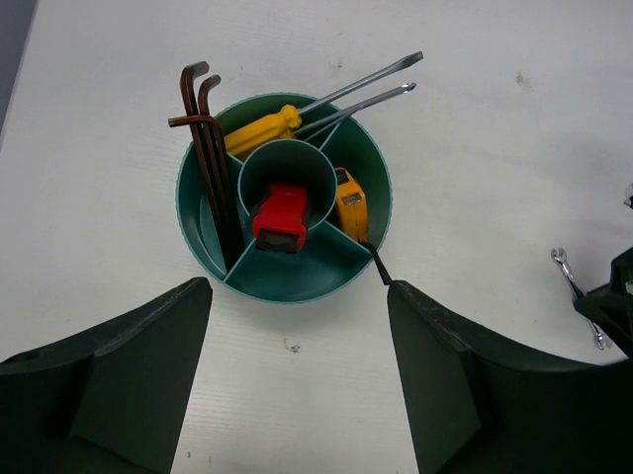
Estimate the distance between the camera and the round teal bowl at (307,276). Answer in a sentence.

The range from the camera to the round teal bowl at (307,276) is 33.4 cm.

